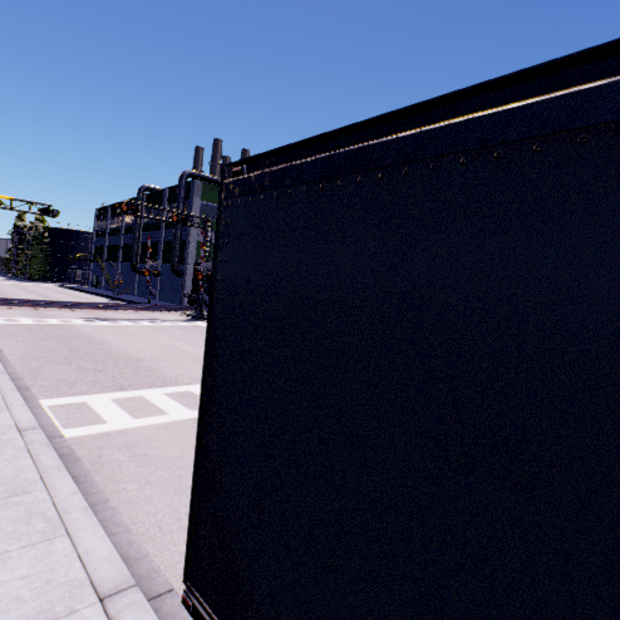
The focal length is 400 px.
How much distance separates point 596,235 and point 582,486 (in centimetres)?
69

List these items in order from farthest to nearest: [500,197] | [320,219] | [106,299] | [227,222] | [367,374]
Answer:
[106,299] → [227,222] → [320,219] → [367,374] → [500,197]

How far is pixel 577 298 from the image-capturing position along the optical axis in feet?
3.66

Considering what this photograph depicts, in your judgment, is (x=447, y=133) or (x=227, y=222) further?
(x=227, y=222)

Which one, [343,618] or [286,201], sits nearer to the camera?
[343,618]

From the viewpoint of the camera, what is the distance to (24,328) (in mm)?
21617

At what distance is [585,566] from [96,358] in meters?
17.2

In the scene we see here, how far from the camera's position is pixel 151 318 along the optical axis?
32.8 metres

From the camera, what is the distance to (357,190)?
1743 mm

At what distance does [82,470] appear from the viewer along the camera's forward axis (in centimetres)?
676

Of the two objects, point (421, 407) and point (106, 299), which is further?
point (106, 299)

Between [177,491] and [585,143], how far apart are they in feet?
22.7

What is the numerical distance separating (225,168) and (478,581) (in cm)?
243

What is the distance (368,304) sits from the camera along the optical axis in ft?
5.50

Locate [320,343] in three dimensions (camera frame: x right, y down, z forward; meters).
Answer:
(0.05, 0.15, 1.88)

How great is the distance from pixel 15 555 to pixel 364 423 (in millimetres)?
4775

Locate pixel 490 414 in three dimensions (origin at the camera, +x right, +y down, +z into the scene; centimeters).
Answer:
(58, 33, 129)

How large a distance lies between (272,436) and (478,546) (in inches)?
42.9

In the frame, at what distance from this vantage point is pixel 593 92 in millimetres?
1085

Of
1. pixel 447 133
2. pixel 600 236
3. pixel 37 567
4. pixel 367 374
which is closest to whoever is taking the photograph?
pixel 600 236

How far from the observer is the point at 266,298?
7.22 feet

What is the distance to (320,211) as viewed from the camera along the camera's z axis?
6.26ft

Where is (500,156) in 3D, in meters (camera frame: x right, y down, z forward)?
(0.63, -0.51, 1.29)
